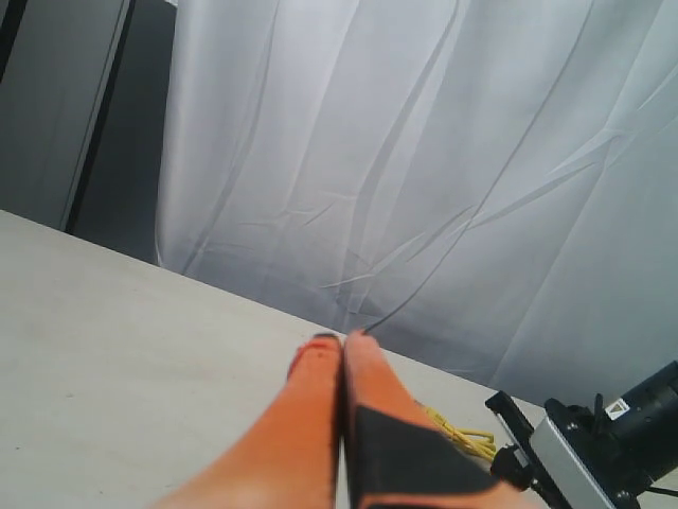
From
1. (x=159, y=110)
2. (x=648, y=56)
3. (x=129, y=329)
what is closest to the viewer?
(x=129, y=329)

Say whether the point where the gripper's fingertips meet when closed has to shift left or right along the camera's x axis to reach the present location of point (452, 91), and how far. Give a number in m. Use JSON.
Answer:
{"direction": "right", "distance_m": 0.153}

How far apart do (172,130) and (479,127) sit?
0.42 m

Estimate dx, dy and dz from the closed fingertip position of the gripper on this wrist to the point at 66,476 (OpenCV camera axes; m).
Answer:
(-0.180, 0.129, 0.226)

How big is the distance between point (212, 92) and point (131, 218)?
1.518 feet

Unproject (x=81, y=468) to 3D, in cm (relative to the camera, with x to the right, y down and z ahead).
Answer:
(-17.4, 16.0, 35.6)

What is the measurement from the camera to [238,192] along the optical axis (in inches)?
29.39

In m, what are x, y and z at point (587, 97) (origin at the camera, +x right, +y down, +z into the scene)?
(0.334, -0.179, 0.704)

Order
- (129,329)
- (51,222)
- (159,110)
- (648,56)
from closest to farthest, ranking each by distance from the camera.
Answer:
(129,329) → (648,56) → (159,110) → (51,222)

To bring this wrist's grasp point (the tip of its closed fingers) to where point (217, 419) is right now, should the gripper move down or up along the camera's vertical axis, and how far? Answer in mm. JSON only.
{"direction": "down", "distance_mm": 132}

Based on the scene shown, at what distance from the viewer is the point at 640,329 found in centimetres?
81.0

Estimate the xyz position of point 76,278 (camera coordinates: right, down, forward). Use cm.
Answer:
(-28.7, 5.2, 57.9)

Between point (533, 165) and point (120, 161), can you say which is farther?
point (120, 161)

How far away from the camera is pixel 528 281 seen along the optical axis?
0.79 metres

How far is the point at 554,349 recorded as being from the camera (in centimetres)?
82.5

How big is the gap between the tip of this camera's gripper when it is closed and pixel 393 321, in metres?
0.71

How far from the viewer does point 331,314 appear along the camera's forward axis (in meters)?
0.81

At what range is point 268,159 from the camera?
0.73 meters

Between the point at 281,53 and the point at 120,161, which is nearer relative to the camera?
the point at 281,53

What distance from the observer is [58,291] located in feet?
1.78

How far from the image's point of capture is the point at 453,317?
811mm

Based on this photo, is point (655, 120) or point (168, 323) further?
point (655, 120)

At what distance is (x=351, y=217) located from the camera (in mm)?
762

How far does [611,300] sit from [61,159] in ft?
3.35

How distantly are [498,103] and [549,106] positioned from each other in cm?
6.8

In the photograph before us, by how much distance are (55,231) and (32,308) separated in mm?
191

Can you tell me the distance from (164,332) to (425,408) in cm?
30.9
